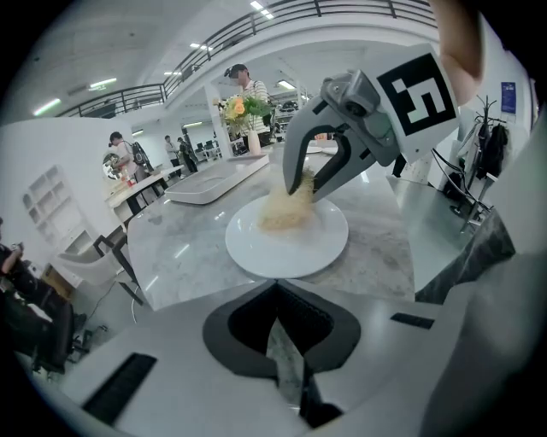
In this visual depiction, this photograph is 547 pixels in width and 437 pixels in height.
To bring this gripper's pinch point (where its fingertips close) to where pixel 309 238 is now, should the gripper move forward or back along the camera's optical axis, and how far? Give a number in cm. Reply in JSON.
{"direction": "forward", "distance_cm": 3.4}

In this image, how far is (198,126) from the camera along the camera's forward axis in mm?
3427

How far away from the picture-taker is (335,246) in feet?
0.419

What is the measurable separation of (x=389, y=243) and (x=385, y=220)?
0.045m

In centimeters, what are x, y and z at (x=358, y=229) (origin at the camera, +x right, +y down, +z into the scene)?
(10.9, 1.5, 14.7)

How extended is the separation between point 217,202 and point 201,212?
0.041 m

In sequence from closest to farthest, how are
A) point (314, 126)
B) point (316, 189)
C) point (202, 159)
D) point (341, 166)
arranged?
point (314, 126)
point (341, 166)
point (316, 189)
point (202, 159)

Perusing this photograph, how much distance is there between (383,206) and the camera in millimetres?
172

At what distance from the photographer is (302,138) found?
0.115m

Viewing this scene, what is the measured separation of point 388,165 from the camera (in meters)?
0.108

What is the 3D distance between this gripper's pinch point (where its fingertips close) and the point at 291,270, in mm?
10

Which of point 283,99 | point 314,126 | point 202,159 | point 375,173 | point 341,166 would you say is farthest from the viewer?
point 202,159

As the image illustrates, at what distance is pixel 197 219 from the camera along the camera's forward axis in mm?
216

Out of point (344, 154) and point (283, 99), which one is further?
point (283, 99)

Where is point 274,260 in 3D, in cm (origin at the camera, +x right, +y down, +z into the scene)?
(0.1, 4.4, 12.5)

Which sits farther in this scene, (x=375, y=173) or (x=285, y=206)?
(x=375, y=173)

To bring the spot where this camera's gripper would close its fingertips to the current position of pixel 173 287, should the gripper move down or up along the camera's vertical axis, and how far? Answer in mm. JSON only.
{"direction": "down", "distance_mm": 27}

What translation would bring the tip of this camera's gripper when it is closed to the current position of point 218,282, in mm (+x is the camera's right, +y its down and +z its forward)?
(-65, 14, 8)

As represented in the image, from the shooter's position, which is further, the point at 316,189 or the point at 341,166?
the point at 316,189

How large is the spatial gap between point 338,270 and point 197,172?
507mm

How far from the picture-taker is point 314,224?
16.0 cm

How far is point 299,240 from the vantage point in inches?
5.67

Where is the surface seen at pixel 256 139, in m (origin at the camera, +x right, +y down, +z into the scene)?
(-0.084, -0.386, 0.578)

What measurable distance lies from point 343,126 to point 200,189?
35.3cm

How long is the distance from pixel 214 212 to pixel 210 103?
13.125ft

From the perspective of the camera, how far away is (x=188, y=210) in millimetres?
254

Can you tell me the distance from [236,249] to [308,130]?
147 millimetres
